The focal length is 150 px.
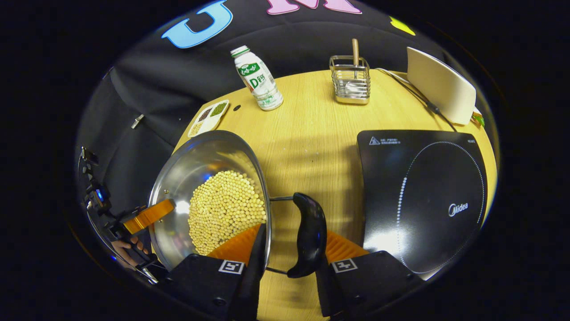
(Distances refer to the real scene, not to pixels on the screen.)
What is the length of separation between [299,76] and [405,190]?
504 millimetres

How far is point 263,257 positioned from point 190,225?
20.9 cm

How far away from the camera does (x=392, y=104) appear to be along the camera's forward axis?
0.749ft

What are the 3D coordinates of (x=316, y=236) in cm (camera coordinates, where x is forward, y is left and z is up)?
(9.0, -2.3, -6.0)

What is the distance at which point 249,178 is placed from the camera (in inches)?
8.05

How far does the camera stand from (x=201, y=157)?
0.714 feet

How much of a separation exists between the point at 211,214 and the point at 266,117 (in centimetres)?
27.1

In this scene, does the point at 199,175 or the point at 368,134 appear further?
the point at 199,175

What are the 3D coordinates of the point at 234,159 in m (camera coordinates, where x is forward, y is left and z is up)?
(0.204, 0.077, 0.008)

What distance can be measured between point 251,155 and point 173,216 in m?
0.235

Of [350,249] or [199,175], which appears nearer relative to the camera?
[350,249]

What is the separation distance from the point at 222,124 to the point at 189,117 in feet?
1.925

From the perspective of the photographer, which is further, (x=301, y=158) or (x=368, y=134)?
(x=301, y=158)

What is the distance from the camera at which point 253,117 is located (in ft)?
1.164

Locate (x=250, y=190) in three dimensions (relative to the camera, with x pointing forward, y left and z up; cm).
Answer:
(19.8, 5.1, -4.2)

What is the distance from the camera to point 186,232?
7.53 inches

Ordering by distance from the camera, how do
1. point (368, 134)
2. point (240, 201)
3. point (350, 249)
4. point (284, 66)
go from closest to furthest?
1. point (350, 249)
2. point (368, 134)
3. point (240, 201)
4. point (284, 66)

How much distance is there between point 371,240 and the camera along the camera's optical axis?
0.335ft

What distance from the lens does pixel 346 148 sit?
0.723ft

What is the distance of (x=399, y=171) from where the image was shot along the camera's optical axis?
0.121 m

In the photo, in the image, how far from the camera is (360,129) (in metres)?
0.228

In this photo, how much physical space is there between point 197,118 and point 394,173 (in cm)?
65.6

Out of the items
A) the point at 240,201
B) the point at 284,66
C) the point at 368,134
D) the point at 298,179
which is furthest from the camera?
the point at 284,66
